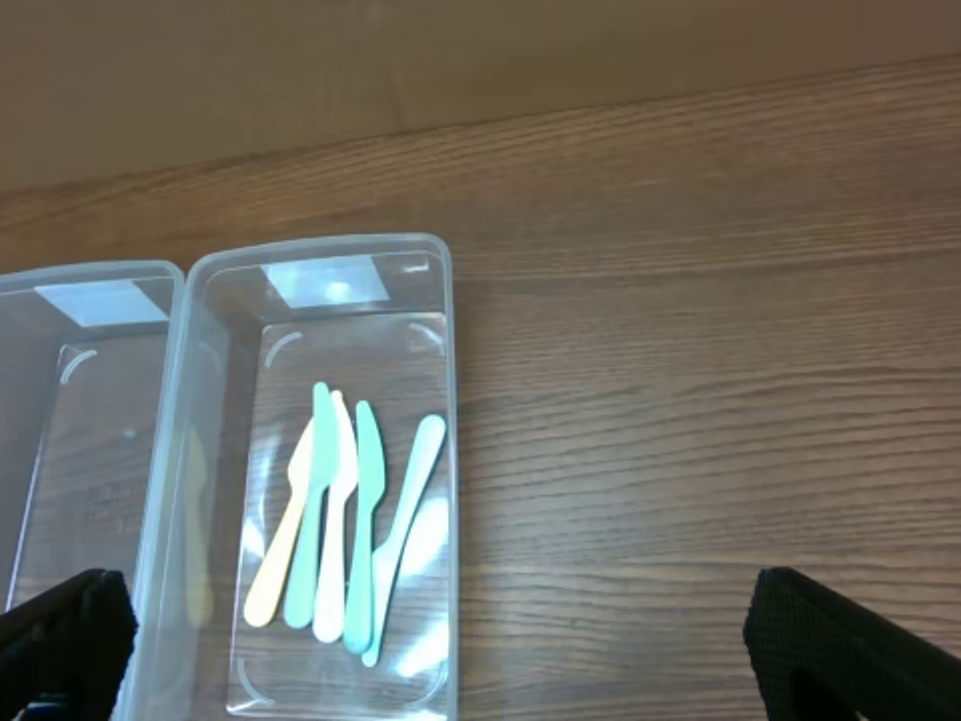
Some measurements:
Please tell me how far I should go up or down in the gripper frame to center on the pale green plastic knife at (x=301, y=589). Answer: 26.5 cm down
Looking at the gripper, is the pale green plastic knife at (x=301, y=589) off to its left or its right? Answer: left
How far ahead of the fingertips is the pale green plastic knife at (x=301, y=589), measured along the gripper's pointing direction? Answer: 27.4 cm
